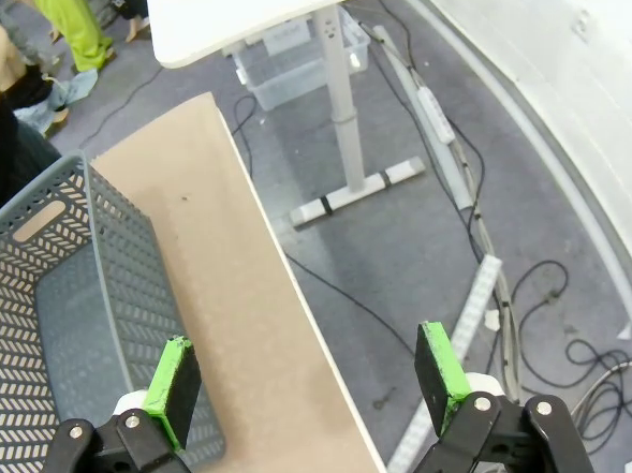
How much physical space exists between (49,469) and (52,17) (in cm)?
234.2

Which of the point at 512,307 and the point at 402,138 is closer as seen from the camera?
the point at 512,307

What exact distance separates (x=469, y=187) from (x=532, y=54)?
56.3 cm

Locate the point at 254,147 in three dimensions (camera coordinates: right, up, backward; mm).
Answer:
(-246, 360, -1531)

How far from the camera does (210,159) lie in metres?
0.420

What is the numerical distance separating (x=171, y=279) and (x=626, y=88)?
1203 millimetres

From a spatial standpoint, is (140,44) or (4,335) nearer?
(4,335)

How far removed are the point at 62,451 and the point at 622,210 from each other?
4.790 feet

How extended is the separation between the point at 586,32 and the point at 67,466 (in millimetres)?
1321

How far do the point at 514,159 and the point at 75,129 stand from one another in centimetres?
213.7

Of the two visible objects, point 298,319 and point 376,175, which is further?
point 376,175

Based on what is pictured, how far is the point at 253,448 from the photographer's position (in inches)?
11.96

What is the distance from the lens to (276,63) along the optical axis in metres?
1.652

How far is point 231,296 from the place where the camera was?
0.358m

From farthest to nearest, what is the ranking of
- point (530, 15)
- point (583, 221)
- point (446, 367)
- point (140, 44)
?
point (140, 44) → point (583, 221) → point (530, 15) → point (446, 367)

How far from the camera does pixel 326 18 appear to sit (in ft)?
2.107

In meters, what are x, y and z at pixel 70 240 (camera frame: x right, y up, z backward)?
(-0.286, -0.002, -0.391)

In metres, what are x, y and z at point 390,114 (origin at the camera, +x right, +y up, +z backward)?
(0.294, 0.490, -1.485)

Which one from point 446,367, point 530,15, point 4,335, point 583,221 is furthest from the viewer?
point 583,221

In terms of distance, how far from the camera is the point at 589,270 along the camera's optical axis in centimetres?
113.3

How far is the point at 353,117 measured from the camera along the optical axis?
0.950 m

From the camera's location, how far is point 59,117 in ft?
5.916

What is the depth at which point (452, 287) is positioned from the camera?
1211mm
